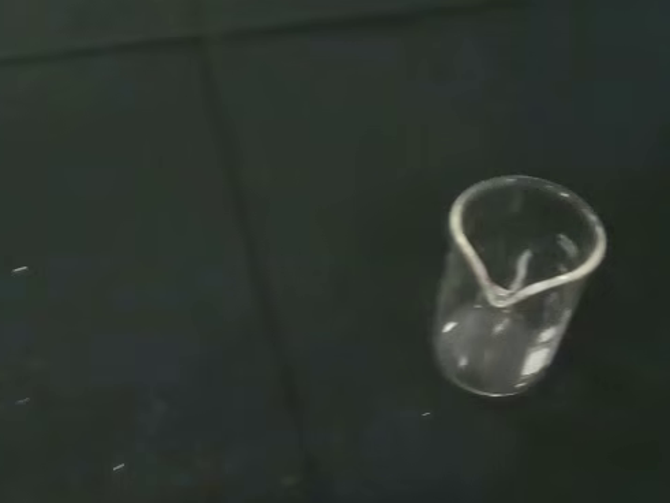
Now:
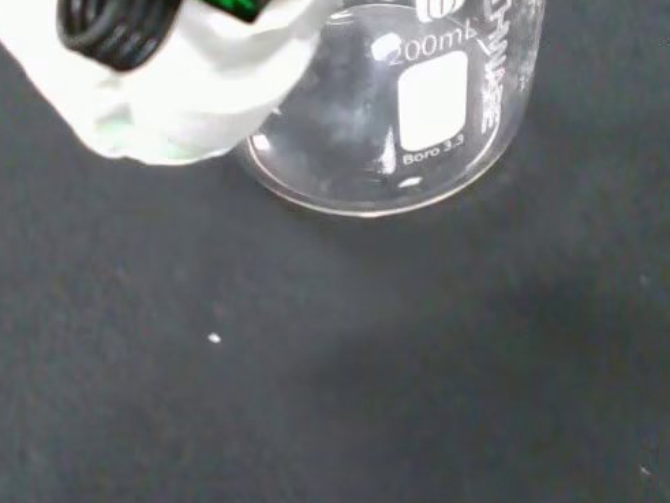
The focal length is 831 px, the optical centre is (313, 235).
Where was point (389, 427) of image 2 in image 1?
[486, 451]
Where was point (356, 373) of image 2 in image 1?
[476, 431]
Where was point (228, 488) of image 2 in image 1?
[431, 463]
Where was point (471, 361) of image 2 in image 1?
[517, 433]
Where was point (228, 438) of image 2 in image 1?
[431, 447]
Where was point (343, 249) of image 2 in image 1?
[474, 383]
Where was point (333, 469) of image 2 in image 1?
[466, 462]
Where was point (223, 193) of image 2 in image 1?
[429, 354]
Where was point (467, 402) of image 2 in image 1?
[514, 447]
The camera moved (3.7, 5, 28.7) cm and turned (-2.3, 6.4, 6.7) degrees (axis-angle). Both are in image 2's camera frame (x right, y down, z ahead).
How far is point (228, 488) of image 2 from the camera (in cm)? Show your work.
Same point in image 1: (431, 463)
Lens distortion: small
Corrected for the turn = (431, 463) rotated by (2.3, -6.4, -6.7) degrees = (360, 416)
Shift in x = 360 - 228 = 132 px
Pixels from centre = 360 - 313 = 47 px
Depth = (focal length * move right - pixels from centre * move ahead) / shift = (831 * 3.7 - 47 * 28.7) / 132 = (3074.7 - 1348.9) / 132 = 1725.8 / 132 = 13.1 cm
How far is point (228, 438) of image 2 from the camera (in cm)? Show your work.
Same point in image 1: (431, 447)
Lens distortion: small
Corrected for the turn = (431, 447) rotated by (2.3, -6.4, -6.7) degrees = (358, 400)
Shift in x = 358 - 228 = 130 px
Pixels from centre = 358 - 313 = 45 px
Depth = (focal length * move right - pixels from centre * move ahead) / shift = (831 * 3.7 - 45 * 28.7) / 130 = (3074.7 - 1291.5) / 130 = 1783.2 / 130 = 13.7 cm
